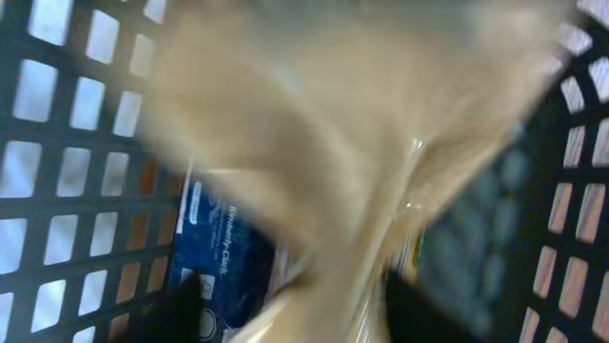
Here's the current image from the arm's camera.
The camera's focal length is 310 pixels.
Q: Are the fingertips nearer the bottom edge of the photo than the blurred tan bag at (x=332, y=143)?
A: yes
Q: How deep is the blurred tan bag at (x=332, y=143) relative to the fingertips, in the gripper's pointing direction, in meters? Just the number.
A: 0.094
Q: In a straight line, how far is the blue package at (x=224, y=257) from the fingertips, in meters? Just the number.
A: 0.105
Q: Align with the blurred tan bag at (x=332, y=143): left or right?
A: right
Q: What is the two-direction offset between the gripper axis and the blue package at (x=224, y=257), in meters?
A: left 0.049, then down 0.056
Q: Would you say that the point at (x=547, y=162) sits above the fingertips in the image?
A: yes
